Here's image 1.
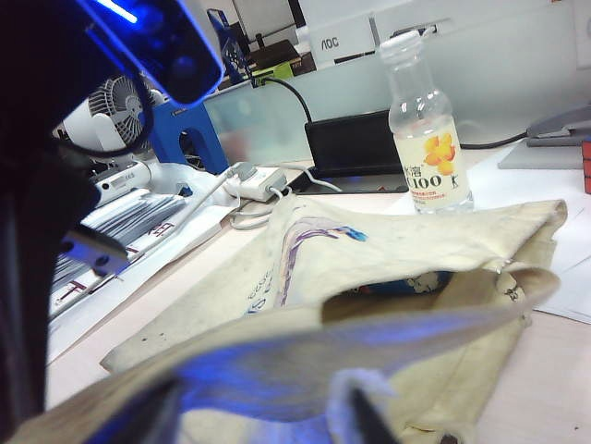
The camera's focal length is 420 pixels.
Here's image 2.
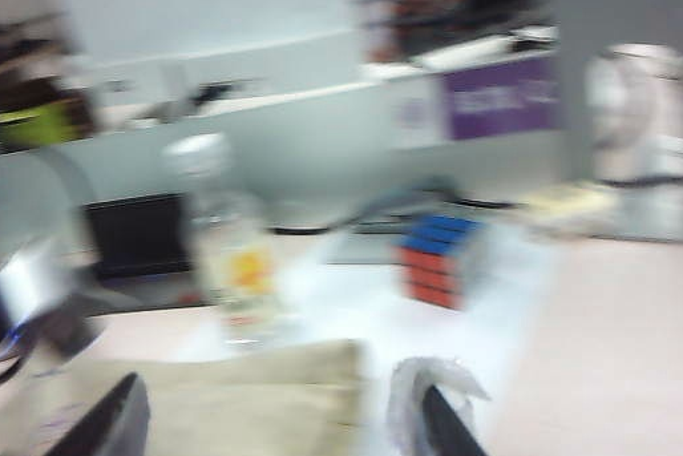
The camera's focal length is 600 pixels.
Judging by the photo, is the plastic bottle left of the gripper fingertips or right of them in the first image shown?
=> right
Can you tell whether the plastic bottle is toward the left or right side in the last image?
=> left
